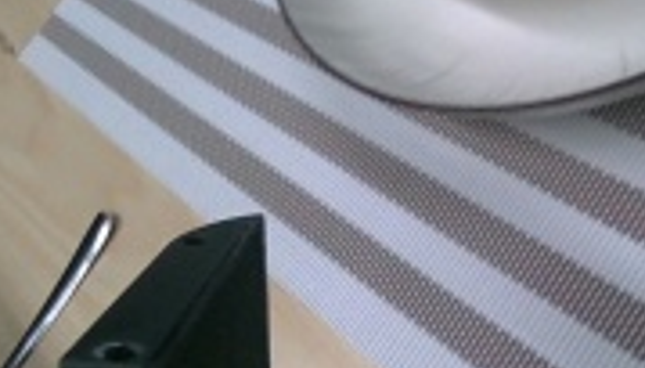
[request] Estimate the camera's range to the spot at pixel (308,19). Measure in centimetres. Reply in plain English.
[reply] The camera is separated from the spot at pixel (308,19) by 22.3 centimetres.
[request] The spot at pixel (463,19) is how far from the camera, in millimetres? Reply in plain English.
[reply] Along the camera's viewing axis, the spot at pixel (463,19) is 218 millimetres out.
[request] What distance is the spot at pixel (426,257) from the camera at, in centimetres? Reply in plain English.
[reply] From where the picture was taken, the spot at pixel (426,257) is about 20.3 centimetres away.
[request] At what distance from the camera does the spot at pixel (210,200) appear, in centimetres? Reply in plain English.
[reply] Looking through the camera, the spot at pixel (210,200) is about 25.9 centimetres away.
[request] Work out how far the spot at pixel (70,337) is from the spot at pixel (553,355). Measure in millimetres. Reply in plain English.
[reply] The Euclidean distance from the spot at pixel (70,337) to the spot at pixel (553,355) measures 168 millimetres.
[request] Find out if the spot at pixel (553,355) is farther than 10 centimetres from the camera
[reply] Yes
